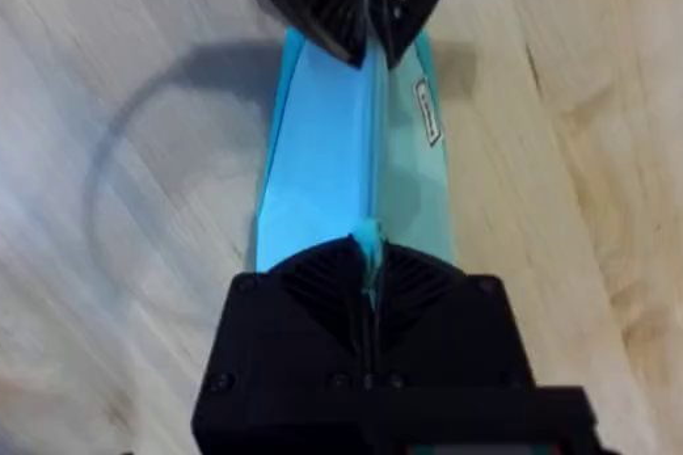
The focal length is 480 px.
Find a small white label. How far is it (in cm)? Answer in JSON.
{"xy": [420, 89], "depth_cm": 23.0}
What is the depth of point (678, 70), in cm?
30.6
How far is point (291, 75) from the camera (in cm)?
24.5
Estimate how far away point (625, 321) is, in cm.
36.7
